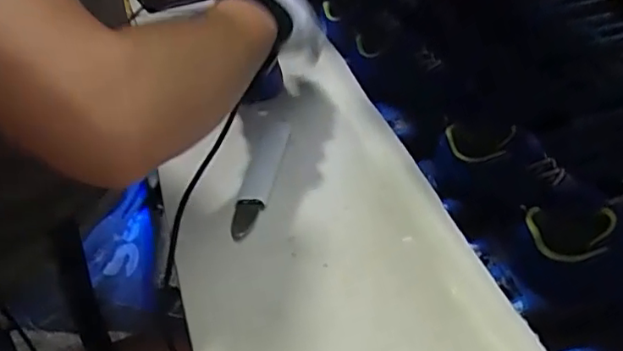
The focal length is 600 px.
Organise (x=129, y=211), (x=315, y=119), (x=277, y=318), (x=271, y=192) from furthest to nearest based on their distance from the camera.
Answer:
1. (x=129, y=211)
2. (x=315, y=119)
3. (x=271, y=192)
4. (x=277, y=318)

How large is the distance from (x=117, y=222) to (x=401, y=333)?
0.40m

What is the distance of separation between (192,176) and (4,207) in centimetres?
26.1

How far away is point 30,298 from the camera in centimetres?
67.1

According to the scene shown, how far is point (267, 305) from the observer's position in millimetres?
460

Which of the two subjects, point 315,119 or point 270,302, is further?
point 315,119

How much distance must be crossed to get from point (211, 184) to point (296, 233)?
0.09 m

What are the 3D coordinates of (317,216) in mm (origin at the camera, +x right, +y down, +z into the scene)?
(5, 36, 532)

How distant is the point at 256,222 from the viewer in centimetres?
52.4

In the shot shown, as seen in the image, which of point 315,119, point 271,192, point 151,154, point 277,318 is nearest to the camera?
point 151,154

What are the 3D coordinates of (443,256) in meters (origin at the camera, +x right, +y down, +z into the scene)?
(0.111, 0.068, 0.511)

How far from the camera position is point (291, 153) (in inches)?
23.83

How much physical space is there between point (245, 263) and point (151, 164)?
0.406 feet

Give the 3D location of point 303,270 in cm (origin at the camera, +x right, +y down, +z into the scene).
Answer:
(-0.6, 7.5, 48.2)

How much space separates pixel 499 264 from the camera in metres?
0.57

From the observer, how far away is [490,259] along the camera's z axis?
0.58 metres

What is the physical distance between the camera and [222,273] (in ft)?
1.58

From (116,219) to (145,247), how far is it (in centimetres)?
4.9

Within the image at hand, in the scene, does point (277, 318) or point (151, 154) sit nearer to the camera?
point (151, 154)

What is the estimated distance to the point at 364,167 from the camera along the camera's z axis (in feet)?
1.95

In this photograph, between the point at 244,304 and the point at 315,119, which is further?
the point at 315,119

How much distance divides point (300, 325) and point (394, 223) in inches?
5.21

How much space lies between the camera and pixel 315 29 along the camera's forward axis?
0.64m
